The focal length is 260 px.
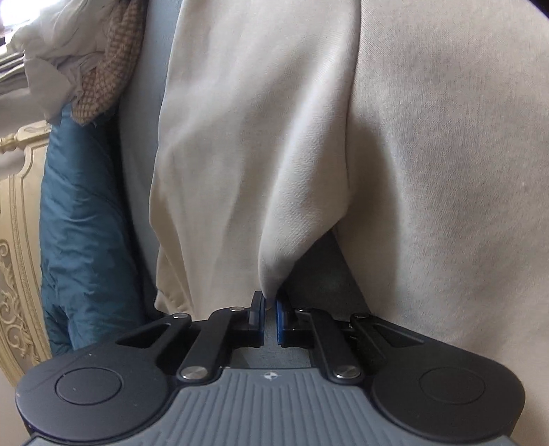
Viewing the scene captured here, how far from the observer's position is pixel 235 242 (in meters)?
0.146

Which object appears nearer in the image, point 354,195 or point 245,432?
point 245,432

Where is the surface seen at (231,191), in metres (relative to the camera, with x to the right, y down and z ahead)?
(-0.022, -0.016, 0.130)

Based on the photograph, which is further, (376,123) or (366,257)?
(366,257)

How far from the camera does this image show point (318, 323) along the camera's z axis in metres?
0.083

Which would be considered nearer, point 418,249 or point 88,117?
point 418,249

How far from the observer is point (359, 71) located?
66 mm

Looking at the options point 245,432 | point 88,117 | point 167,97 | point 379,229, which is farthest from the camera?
point 88,117

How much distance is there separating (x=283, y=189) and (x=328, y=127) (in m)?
0.025

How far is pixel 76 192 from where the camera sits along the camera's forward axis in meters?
0.455

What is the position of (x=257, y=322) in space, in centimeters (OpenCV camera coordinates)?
(-0.6, 3.7, 9.1)

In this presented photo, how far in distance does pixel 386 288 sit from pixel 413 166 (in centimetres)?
4.6

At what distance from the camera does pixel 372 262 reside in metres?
0.092

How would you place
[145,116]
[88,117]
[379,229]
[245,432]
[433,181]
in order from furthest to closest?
1. [88,117]
2. [145,116]
3. [379,229]
4. [433,181]
5. [245,432]

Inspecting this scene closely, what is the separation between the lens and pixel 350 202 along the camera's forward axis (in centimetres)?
9.2

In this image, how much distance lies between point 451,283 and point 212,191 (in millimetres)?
123

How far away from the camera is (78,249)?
0.457 m

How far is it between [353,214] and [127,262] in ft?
1.802

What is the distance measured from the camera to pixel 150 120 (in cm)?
27.7

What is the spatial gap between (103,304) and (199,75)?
52.9cm

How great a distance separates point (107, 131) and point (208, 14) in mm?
519

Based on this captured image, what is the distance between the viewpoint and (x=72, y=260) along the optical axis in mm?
458

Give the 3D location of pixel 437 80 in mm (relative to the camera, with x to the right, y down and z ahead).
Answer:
(43, -38, 51)
